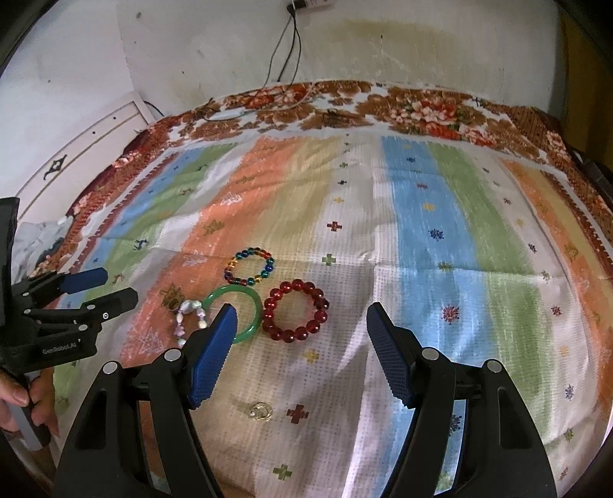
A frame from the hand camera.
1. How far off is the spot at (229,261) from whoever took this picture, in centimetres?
30.0 cm
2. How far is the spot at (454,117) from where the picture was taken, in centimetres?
55.2 cm
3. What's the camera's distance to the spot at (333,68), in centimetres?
69.7 cm
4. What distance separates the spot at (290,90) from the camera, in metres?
0.759 m
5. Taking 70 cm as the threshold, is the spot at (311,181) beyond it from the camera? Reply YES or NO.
NO
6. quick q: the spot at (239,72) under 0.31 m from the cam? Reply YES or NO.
NO
